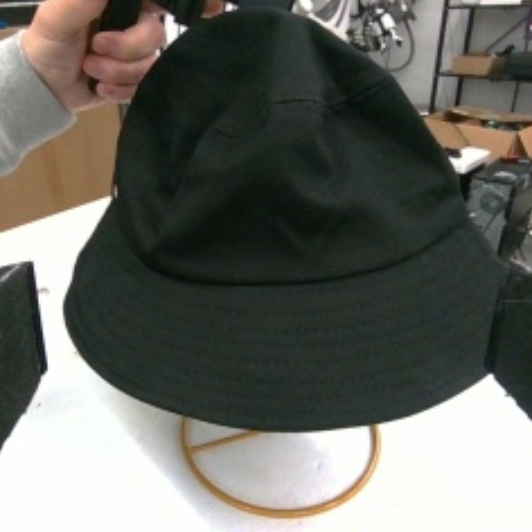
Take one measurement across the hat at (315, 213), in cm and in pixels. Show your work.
Physical size ≈ 19.4 cm
Edge pixels: (245, 426), (367, 60)
Size in the image = sqrt((367 - 245)^2 + (426 - 60)^2) = 386 px
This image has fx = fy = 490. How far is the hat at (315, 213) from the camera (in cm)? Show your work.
Distance from the camera = focal length * physical size / size in the image = 490 * 19.4 / 386 = 24.6 cm
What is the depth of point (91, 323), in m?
0.289
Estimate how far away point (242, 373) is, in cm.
23.3
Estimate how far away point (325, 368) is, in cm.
22.7
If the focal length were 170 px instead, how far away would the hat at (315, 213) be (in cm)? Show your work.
Distance from the camera = focal length * physical size / size in the image = 170 * 19.4 / 386 = 8.5 cm
